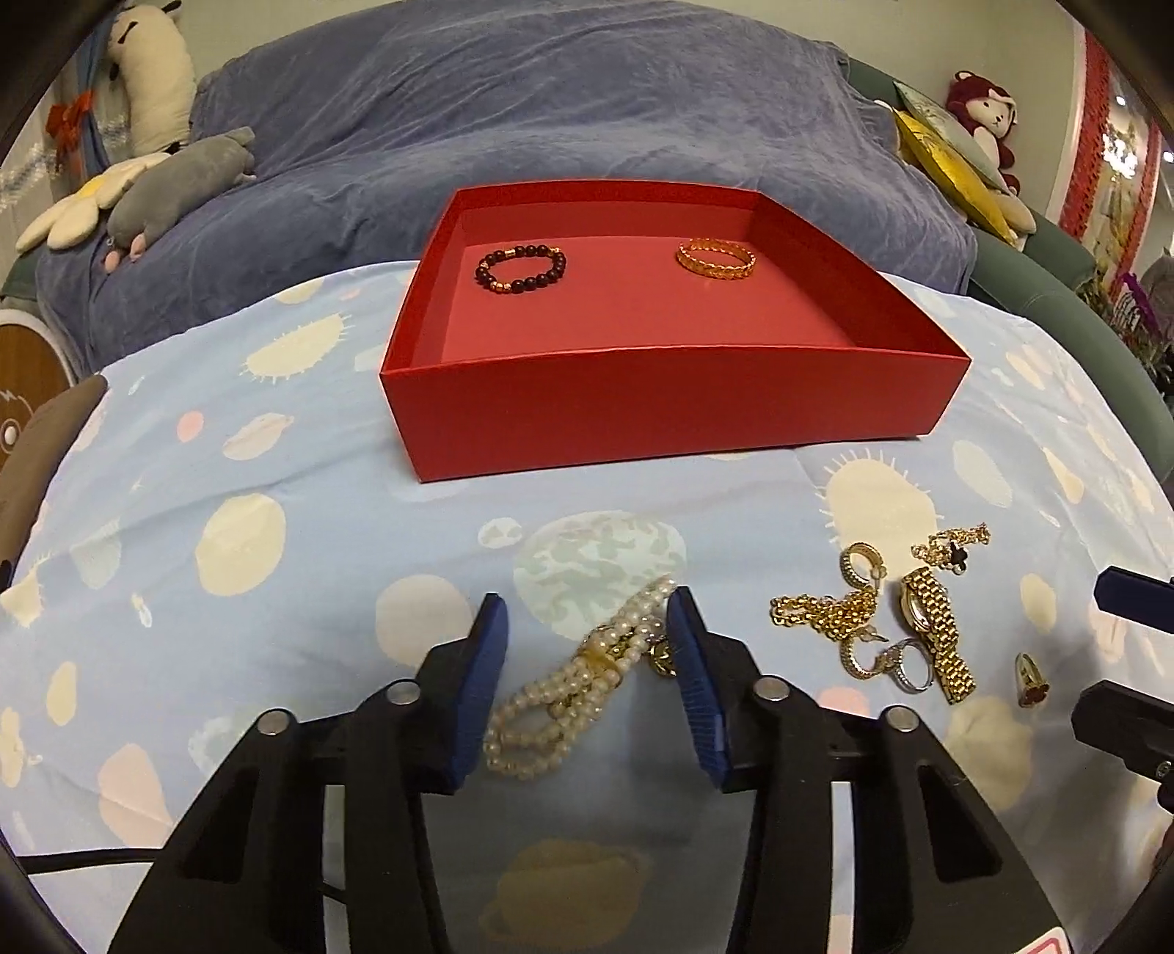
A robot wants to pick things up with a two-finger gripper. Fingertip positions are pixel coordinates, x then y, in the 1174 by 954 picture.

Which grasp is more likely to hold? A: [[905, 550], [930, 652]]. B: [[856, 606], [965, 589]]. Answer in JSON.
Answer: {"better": "B", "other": "finger_hits_object"}

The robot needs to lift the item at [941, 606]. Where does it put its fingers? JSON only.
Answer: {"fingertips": [[881, 626], [959, 611]]}

